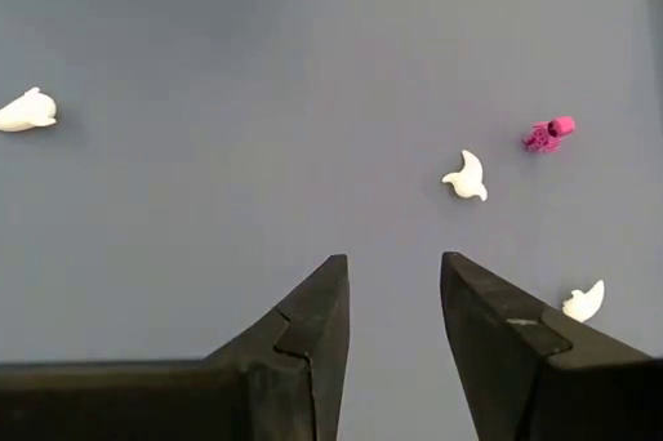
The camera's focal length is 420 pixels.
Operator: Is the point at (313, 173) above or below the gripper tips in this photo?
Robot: above
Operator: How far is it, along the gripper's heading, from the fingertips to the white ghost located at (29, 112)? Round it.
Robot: roughly 4 inches
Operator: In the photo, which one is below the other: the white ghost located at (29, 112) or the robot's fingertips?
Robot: the robot's fingertips
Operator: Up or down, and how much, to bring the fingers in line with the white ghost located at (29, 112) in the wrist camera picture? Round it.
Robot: up: 1 inch
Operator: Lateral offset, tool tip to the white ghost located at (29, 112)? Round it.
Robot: left: 6 inches
